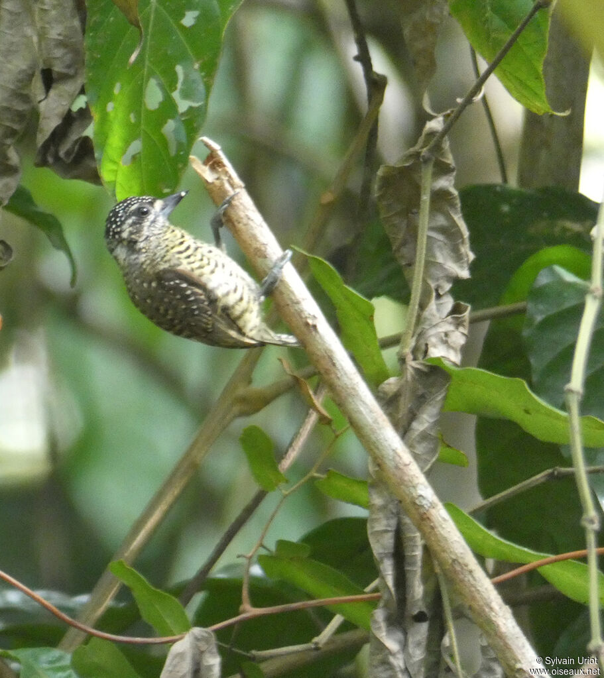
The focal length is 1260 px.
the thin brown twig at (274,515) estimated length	8.4 centimetres
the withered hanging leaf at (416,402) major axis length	19.0 centimetres
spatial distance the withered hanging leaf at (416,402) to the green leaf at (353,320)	3.7 centimetres
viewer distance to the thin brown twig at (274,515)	45.3 centimetres
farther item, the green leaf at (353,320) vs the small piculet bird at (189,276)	The small piculet bird
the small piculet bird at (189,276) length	10.3 centimetres
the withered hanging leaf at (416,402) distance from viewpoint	43.1 centimetres
